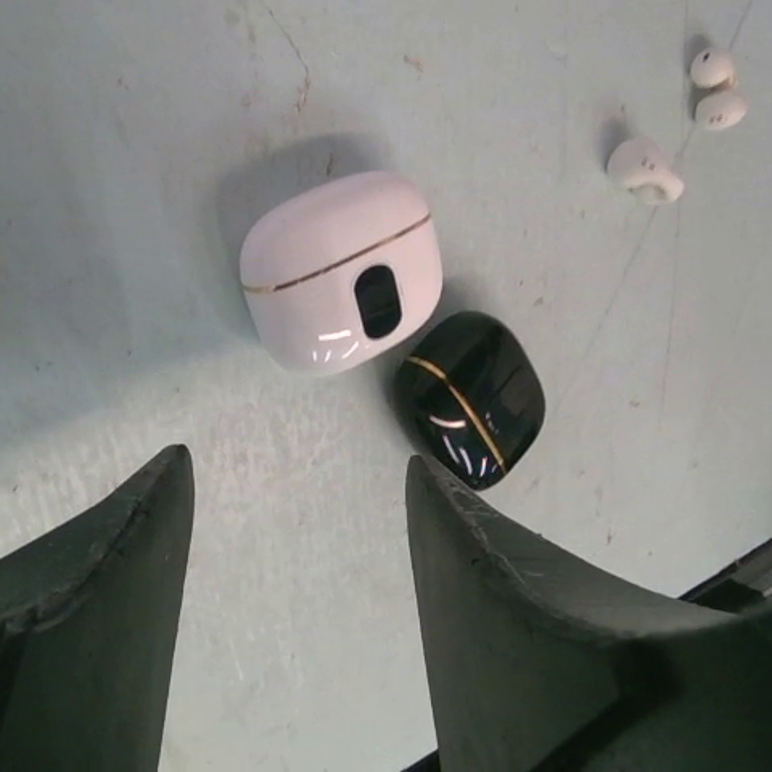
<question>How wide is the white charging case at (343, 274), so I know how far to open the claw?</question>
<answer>Roughly 5.1 cm.</answer>
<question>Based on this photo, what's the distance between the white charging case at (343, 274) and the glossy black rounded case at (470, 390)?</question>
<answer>Roughly 5.7 cm.</answer>
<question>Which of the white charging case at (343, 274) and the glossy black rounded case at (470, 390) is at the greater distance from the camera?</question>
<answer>The glossy black rounded case.</answer>
